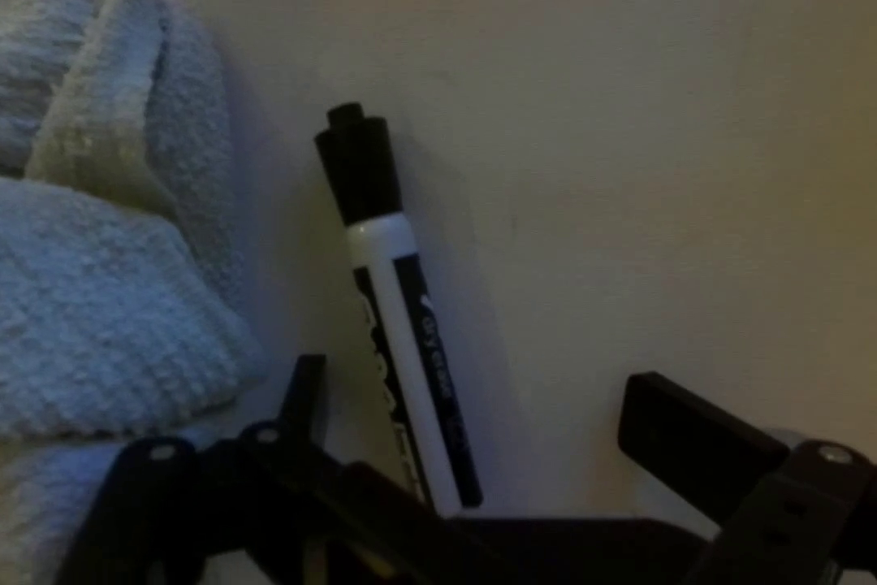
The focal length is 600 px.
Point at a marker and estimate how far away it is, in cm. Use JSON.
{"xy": [352, 143], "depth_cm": 13.7}
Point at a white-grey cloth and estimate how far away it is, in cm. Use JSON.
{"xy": [46, 327], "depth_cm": 10.8}
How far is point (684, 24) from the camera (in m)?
0.145
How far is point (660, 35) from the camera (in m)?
0.146
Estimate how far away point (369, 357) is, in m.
0.158
